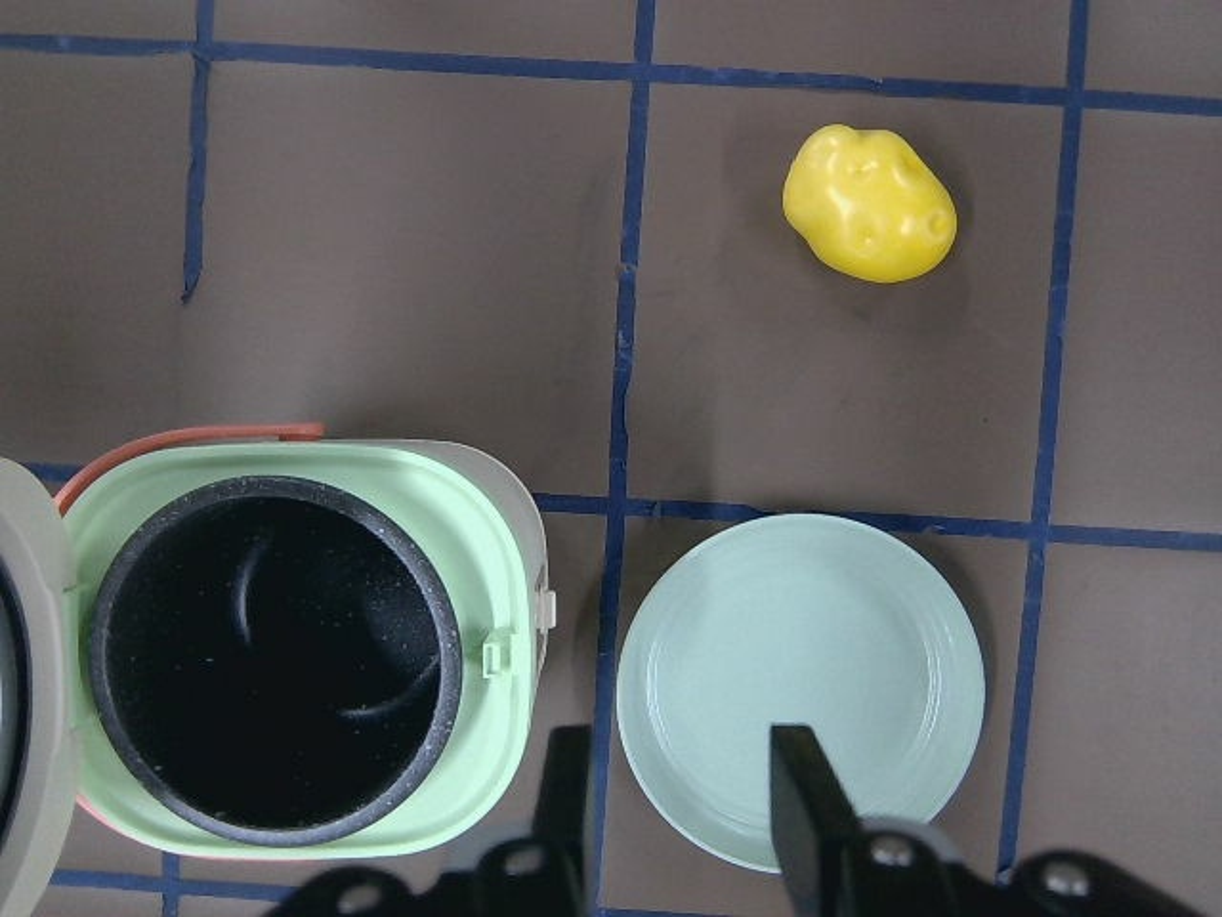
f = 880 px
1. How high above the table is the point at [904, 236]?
1.7 inches
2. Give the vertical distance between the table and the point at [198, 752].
5.7 inches
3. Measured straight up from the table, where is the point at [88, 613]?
6.4 inches
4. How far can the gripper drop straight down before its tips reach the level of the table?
13.2 inches
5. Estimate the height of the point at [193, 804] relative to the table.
6.7 inches
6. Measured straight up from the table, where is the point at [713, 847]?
0.7 inches
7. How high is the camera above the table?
19.4 inches
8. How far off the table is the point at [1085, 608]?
0.0 inches
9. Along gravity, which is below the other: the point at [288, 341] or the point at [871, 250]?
The point at [288, 341]
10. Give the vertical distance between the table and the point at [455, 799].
6.4 inches
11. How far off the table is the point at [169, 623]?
5.3 inches
